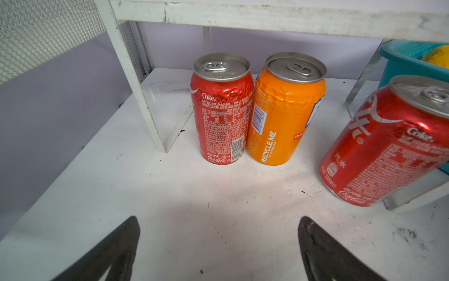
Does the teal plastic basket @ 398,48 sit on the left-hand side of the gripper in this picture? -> No.
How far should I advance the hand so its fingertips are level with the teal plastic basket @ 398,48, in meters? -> 0.163 meters.
